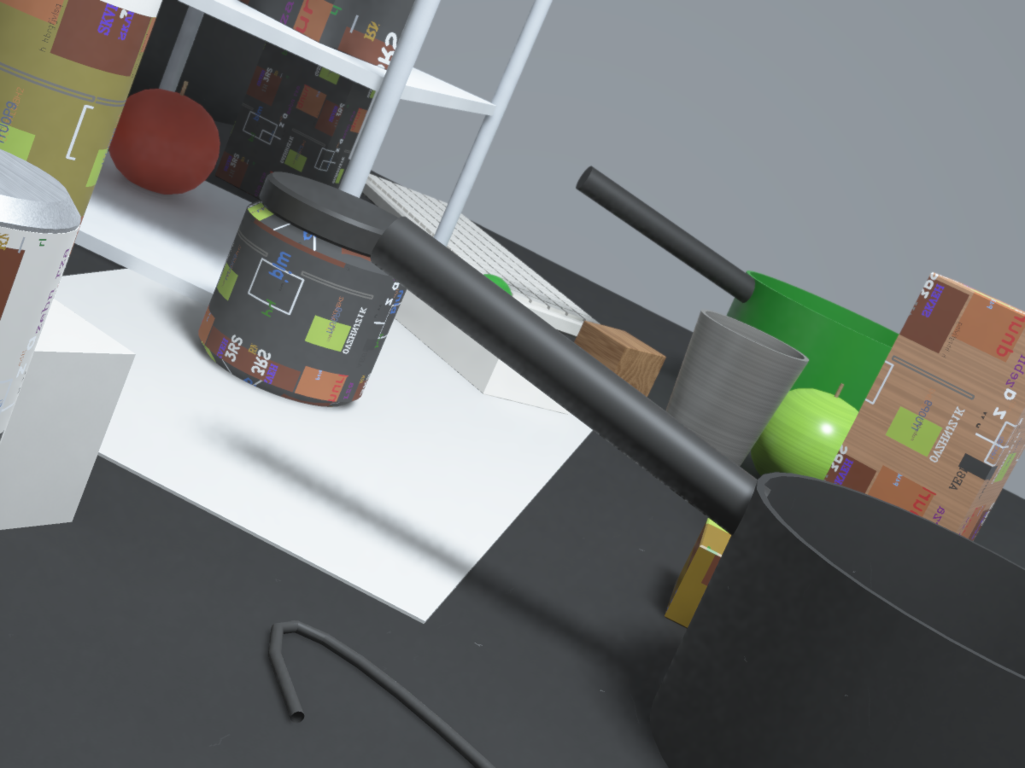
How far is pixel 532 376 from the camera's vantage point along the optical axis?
49.8cm

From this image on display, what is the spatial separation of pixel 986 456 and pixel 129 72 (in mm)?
428

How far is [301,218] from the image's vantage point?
0.640 meters

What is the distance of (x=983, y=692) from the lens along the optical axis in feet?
1.291

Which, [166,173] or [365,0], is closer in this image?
[365,0]

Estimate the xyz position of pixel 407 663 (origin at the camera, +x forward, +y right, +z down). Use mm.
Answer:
(453, -35, 94)

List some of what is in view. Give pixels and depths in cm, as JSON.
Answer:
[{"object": "cup", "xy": [732, 382], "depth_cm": 82.4}]

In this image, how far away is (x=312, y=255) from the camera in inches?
25.12

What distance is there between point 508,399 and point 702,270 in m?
0.296

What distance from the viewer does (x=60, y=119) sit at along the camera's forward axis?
0.538m

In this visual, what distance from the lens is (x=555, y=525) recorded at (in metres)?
0.659

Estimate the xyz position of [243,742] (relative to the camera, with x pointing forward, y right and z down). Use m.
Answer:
(0.366, -0.074, 0.098)

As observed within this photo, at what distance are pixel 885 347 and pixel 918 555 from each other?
496mm

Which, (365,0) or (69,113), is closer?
(69,113)

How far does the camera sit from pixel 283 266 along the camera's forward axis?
641mm

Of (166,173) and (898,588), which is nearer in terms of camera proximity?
(898,588)

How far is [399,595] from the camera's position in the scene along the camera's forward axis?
499 mm

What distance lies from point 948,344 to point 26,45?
436 mm
